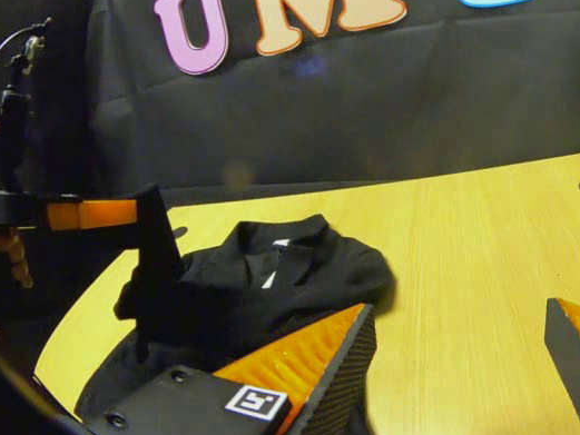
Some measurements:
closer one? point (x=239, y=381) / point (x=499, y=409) Point (x=239, y=381)
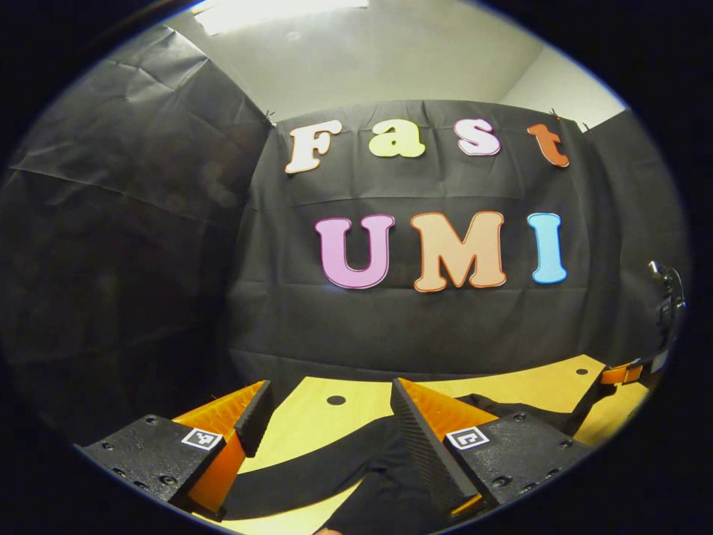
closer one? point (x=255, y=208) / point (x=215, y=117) Point (x=215, y=117)
